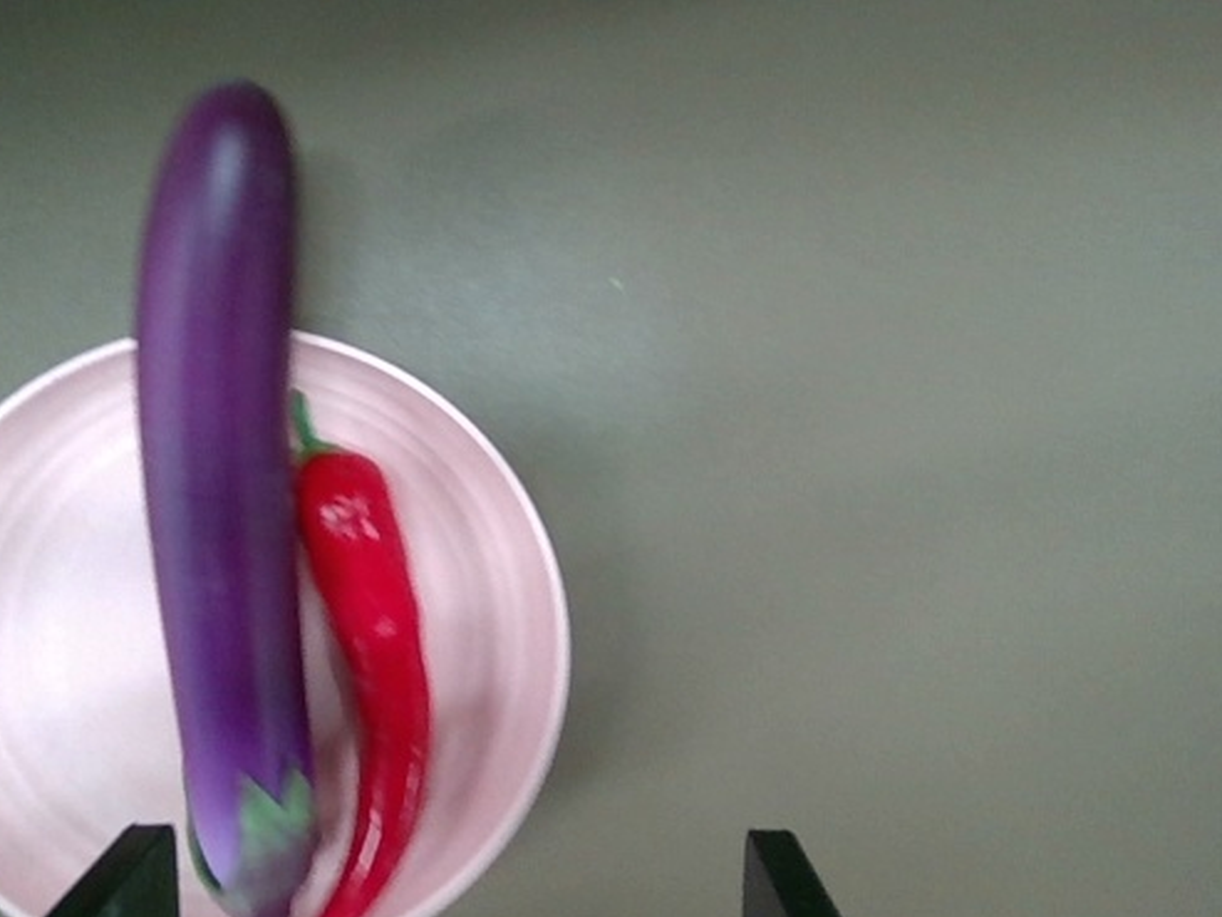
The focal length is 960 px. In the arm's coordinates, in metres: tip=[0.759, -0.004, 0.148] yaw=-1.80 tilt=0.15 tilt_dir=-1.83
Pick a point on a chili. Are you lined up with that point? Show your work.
Chili: pixel (373, 672)
Going straight down, the gripper lands at: (428, 639)
Gap right in the picture ≈ -0.018 m
Gap up in the picture ≈ -0.006 m
Picture right, in the arm's axes = (cos(yaw), sin(yaw)) = (cos(-1.80), sin(-1.80)) = (-0.227, -0.974)
Picture up, in the arm's axes = (-sin(yaw), cos(yaw)) = (0.974, -0.227)
Move = gap right × picture right + gap up × picture up = -0.018 × (-0.227, -0.974) + (-0.006) × (0.974, -0.227) = (-0.002, 0.019) m
Goal = tip + move = (0.759, -0.004) + (-0.002, 0.019) = (0.757, 0.015) m
Distance to move = √((-0.002)² + 0.019²) = 0.019 m
Lined up (within 0.02 m)? 0.019 < 0.02, so yes
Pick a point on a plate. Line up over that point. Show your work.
Plate: pixel (1, 650)
Going straight down, the gripper lands at: (428, 639)
Gap right in the picture ≈ -0.128 m
Gap up in the picture ≈ 0.003 m
Picture right, in the arm's axes = (cos(yaw), sin(yaw)) = (cos(-1.80), sin(-1.80)) = (-0.227, -0.974)
Picture up, in the arm's axes = (-sin(yaw), cos(yaw)) = (0.974, -0.227)
Move = gap right × picture right + gap up × picture up = -0.128 × (-0.227, -0.974) + 0.003 × (0.974, -0.227) = (0.032, 0.124) m
Goal = tip + move = (0.759, -0.004) + (0.032, 0.124) = (0.791, 0.120) m
Distance to move = √(0.032² + 0.124²) = 0.128 m
Lined up before moving (within 0.02 m)? 0.128 ≥ 0.02, so no
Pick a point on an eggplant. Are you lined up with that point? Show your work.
Eggplant: pixel (224, 524)
Going straight down, the gripper lands at: (428, 639)
Gap right in the picture ≈ -0.055 m
Gap up in the picture ≈ 0.044 m
Picture right, in the arm's axes = (cos(yaw), sin(yaw)) = (cos(-1.80), sin(-1.80)) = (-0.227, -0.974)
Picture up, in the arm's axes = (-sin(yaw), cos(yaw)) = (0.974, -0.227)
Move = gap right × picture right + gap up × picture up = -0.055 × (-0.227, -0.974) + 0.044 × (0.974, -0.227) = (0.055, 0.044) m
Goal = tip + move = (0.759, -0.004) + (0.055, 0.044) = (0.814, 0.040) m
Distance to move = √(0.055² + 0.044²) = 0.070 m
Lined up (within 0.02 m)? 0.070 ≥ 0.02, so no
